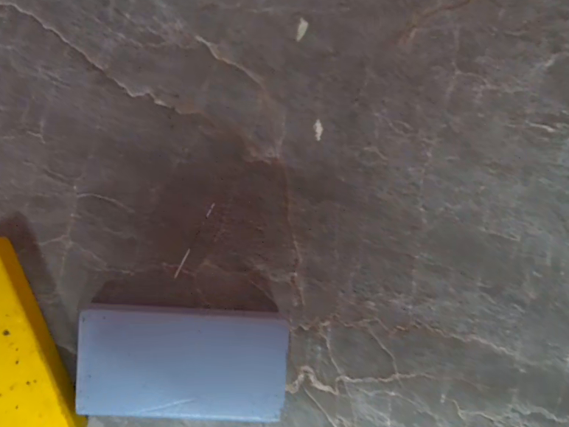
<question>Would you say pixel x=188, y=367 is behind pixel x=337, y=344, depth-wise, from the camera's view? Answer yes or no.</question>
<answer>No</answer>
<question>From this vantage point, how far off is pixel x=449, y=240?</question>
<answer>0.170 m</answer>
<question>Depth estimate for pixel x=12, y=241, please.</question>
<answer>0.141 m</answer>
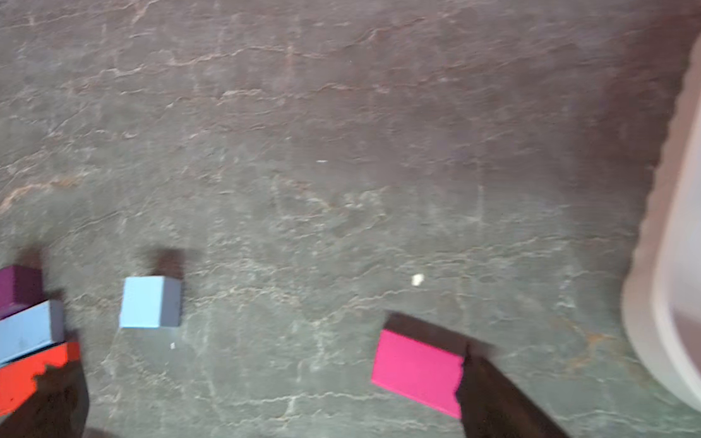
<question>From this vantage point, how far off is pixel x=273, y=364?</question>
<answer>0.286 m</answer>
<question>Depth estimate for pixel x=677, y=10, please.</question>
<answer>0.312 m</answer>
